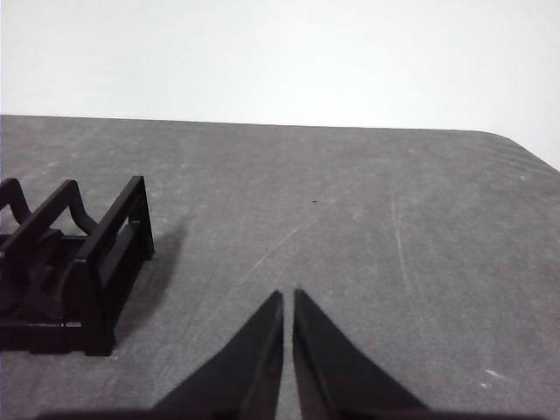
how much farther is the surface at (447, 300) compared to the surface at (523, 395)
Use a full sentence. The additional distance from the camera to the surface at (447, 300), beyond the surface at (523, 395), is 3.0 inches.
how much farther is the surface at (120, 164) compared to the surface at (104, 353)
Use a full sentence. The additional distance from the camera to the surface at (120, 164), beyond the surface at (104, 353), is 10.5 inches.
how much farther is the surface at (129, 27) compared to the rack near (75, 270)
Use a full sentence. The additional distance from the camera to the surface at (129, 27), beyond the rack near (75, 270), is 15.7 inches.
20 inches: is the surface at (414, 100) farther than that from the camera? yes
